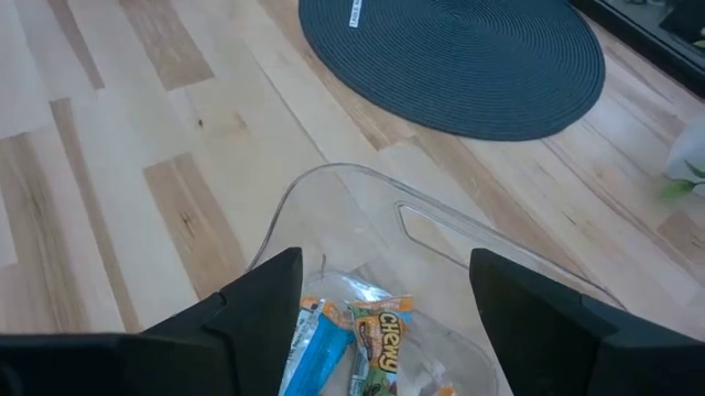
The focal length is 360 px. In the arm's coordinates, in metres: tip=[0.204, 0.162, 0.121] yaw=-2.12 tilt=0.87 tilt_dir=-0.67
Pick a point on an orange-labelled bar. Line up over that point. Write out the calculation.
Orange-labelled bar: at (380, 341)
Spot straight below the gripper: (339, 330)
Offset right in the image ≈ 0.024 m
Offset up in the image ≈ -0.008 m
Image right, in the arm's axes = (cos(yaw), sin(yaw)) = (cos(-2.12), sin(-2.12)) = (-0.522, -0.853)
Image up, in the arm's axes = (-sin(yaw), cos(yaw)) = (0.853, -0.522)
Move = offset right × image right + offset up × image up = 0.024 × (-0.522, -0.853) + (-0.008) × (0.853, -0.522) = (-0.019, -0.016) m
New position = tip + move = (0.204, 0.162) + (-0.019, -0.016) = (0.185, 0.146) m
Distance to move = √((-0.019)² + (-0.016)²) = 0.025 m
Lined up before moving (within 0.02 m)? 0.025 ≥ 0.02, so no
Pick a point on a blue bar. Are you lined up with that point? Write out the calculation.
Blue bar: at (321, 347)
Spot straight below the gripper: (339, 330)
Offset right in the image ≈ -0.011 m
Offset up in the image ≈ -0.010 m
Image right, in the arm's axes = (cos(yaw), sin(yaw)) = (cos(-2.12), sin(-2.12)) = (-0.522, -0.853)
Image up, in the arm's axes = (-sin(yaw), cos(yaw)) = (0.853, -0.522)
Move = offset right × image right + offset up × image up = -0.011 × (-0.522, -0.853) + (-0.010) × (0.853, -0.522) = (-0.003, 0.015) m
New position = tip + move = (0.204, 0.162) + (-0.003, 0.015) = (0.201, 0.177) m
Distance to move = √((-0.003)² + 0.015²) = 0.015 m
Lined up (within 0.02 m)? 0.015 < 0.02, so yes
